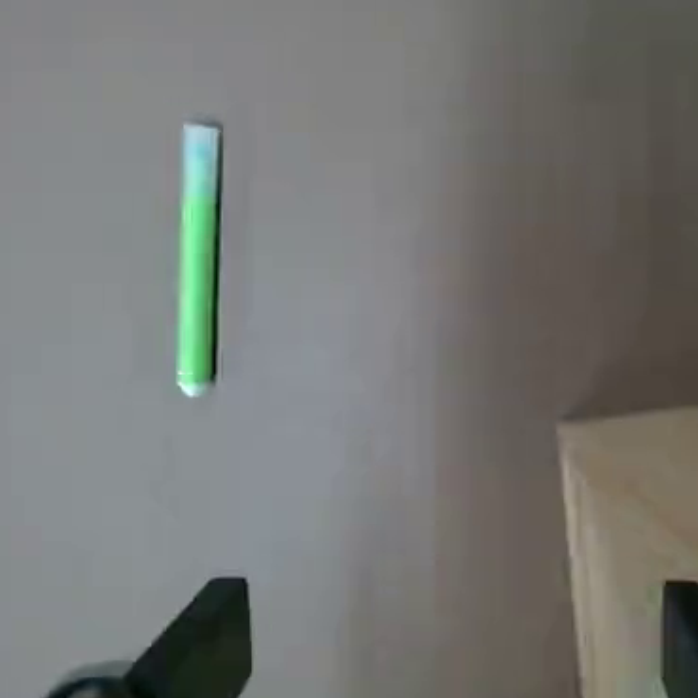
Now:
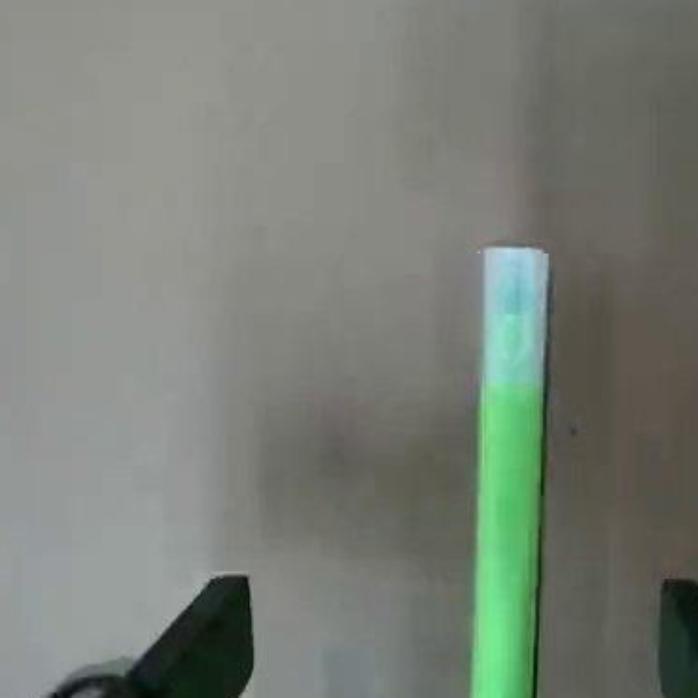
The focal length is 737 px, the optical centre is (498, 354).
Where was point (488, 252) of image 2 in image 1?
[186, 133]
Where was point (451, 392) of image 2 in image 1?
[171, 206]
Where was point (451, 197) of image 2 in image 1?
[171, 103]
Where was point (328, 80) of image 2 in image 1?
[106, 35]
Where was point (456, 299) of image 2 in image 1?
[174, 158]
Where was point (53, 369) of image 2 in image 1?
out of view
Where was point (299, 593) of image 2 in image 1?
[91, 308]
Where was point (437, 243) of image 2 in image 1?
[164, 127]
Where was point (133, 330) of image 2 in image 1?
[0, 160]
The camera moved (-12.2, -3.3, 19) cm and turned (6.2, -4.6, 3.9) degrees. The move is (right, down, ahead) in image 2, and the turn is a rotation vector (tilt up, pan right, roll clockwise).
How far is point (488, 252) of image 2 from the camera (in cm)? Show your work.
Match in image 1: (186, 133)
Lens distortion: small
Without the rotation = (186, 133) rotated by (-6.2, 4.6, -3.9) degrees = (249, 241)
Shift in x = 249 − 488 = -239 px
Pixels from centre = 249 − 498 = -249 px
Depth = (focal length × move right − pixels from centre × move ahead) / shift = (737 × (-12.2) − (-249) × 19) / (-239) = (-8991.4 − (-4731)) / (-239) = -4260.4 / (-239) = 17.8 cm
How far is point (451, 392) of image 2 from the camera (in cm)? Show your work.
Match in image 1: (171, 206)
Lens distortion: small
Without the rotation = (171, 206) rotated by (-6.2, 4.6, -3.9) degrees = (237, 310)
Shift in x = 237 − 451 = -214 px
Pixels from centre = 237 − 498 = -261 px
Depth = (focal length × move right − pixels from centre × move ahead) / shift = (737 × (-12.2) − (-261) × 19) / (-214) = (-8991.4 − (-4959)) / (-214) = -4032.4 / (-214) = 18.8 cm
